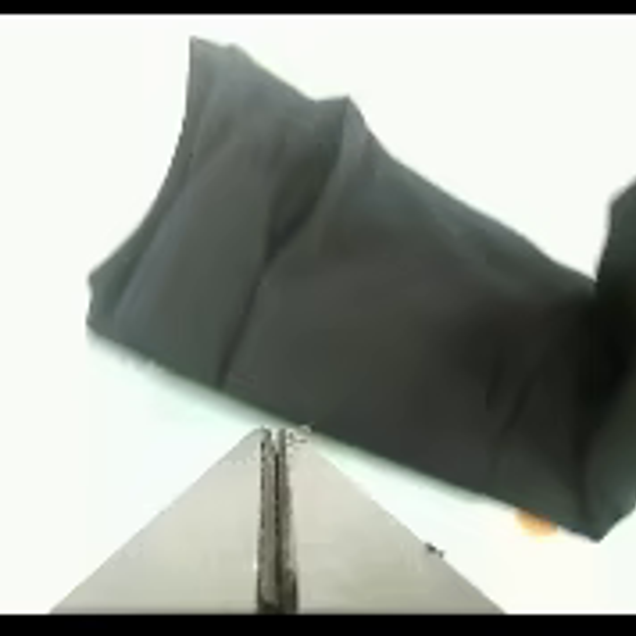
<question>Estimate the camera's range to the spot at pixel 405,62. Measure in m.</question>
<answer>0.484 meters.</answer>
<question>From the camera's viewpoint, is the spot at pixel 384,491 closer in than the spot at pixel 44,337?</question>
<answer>No.</answer>
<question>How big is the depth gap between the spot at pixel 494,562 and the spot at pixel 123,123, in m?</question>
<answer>0.092 meters.</answer>
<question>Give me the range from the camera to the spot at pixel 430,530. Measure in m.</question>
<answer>0.469 meters.</answer>
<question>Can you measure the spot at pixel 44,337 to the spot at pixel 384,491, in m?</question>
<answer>0.194 meters.</answer>
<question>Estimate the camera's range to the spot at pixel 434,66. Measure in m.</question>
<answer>0.494 meters.</answer>
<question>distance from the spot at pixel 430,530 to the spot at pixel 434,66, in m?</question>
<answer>0.261 meters.</answer>
